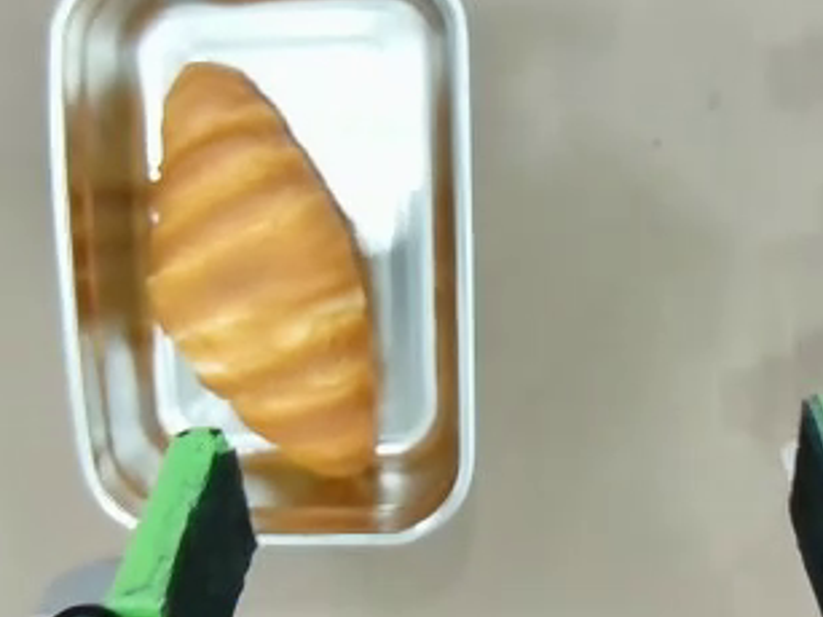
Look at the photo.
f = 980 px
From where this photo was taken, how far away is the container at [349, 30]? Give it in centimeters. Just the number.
32.6

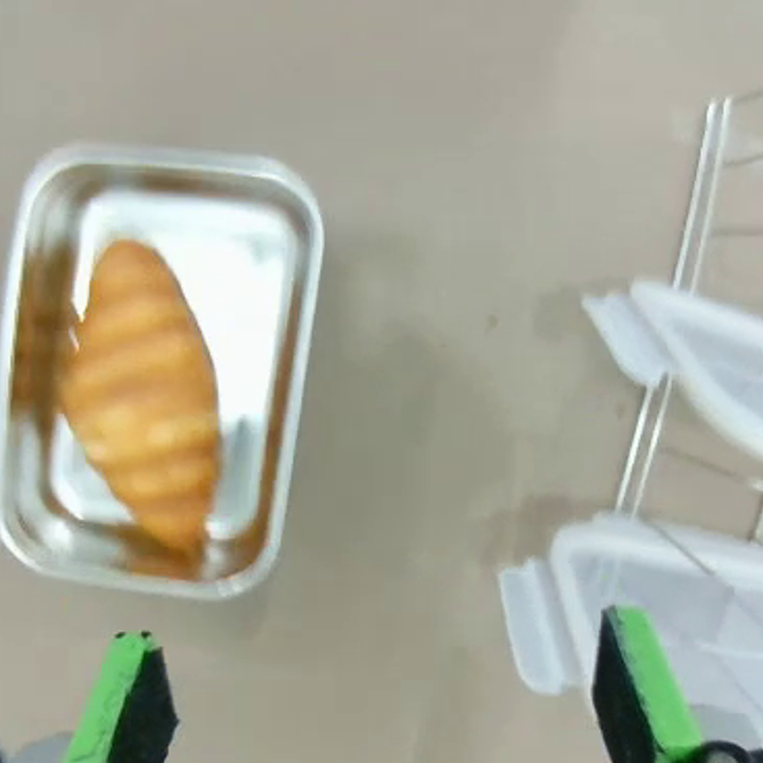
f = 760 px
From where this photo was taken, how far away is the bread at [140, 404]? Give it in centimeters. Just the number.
30.9

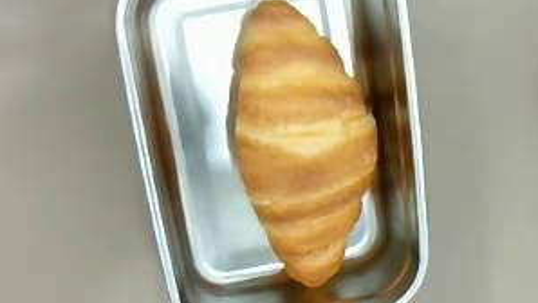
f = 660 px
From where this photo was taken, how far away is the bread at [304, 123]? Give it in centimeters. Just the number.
29.3

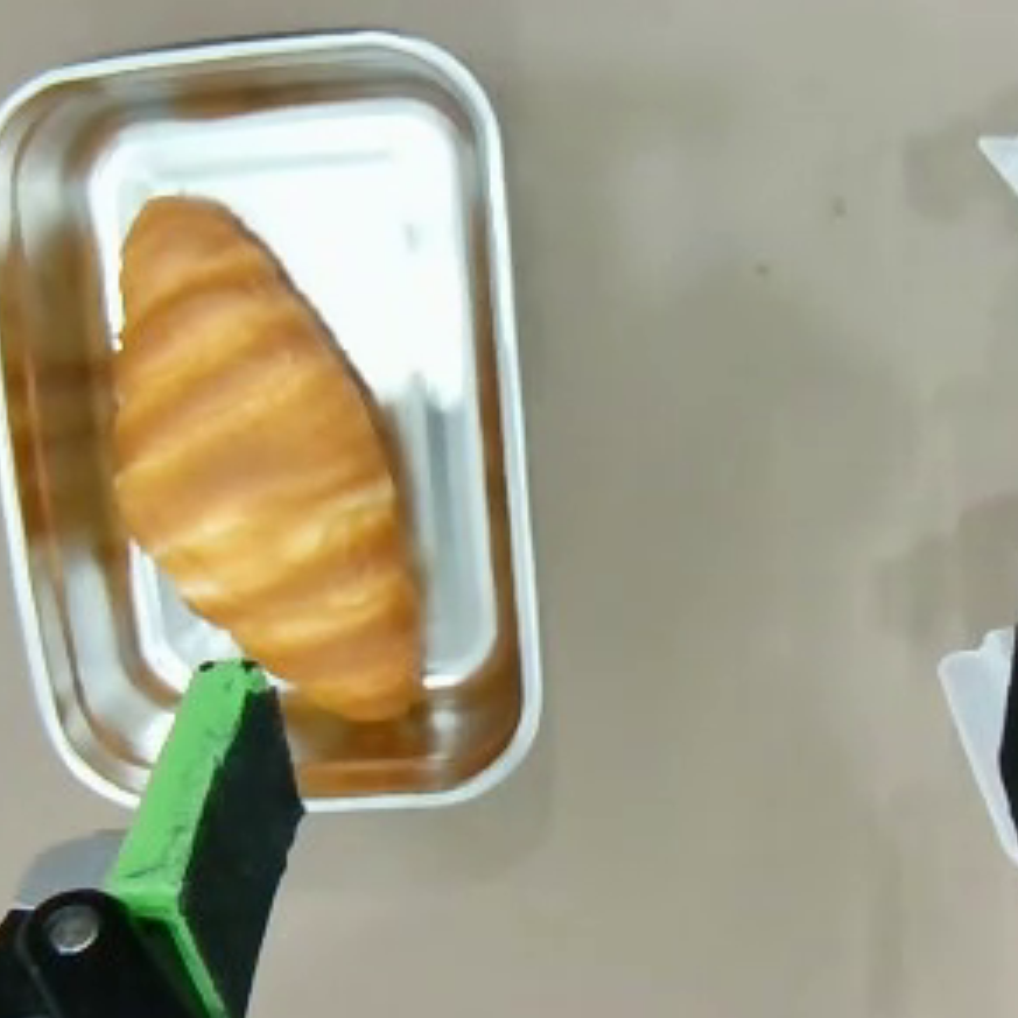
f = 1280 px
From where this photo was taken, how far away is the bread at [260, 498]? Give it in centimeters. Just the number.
29.6

